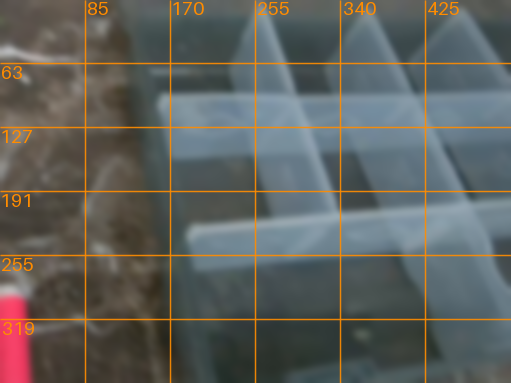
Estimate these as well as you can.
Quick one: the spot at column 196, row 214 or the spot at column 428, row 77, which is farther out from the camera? The farther one is the spot at column 428, row 77.
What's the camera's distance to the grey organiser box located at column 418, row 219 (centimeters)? Approximately 27.0 cm.
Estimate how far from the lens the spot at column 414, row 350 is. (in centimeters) Maybe 29.8 cm.
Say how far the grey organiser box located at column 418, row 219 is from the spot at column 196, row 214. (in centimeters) 11.0 cm or so.
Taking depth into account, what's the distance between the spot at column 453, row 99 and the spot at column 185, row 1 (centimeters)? Just about 18.2 cm.
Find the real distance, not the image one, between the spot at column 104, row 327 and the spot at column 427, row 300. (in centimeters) That's roughly 17.5 cm.
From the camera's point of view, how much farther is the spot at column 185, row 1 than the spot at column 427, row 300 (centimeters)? About 5.1 cm further away.
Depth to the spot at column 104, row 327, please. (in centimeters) The depth is 23.7 cm.
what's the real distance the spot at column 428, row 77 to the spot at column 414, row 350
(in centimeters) Around 18.0 cm.
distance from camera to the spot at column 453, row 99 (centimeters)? About 31.4 cm from the camera.
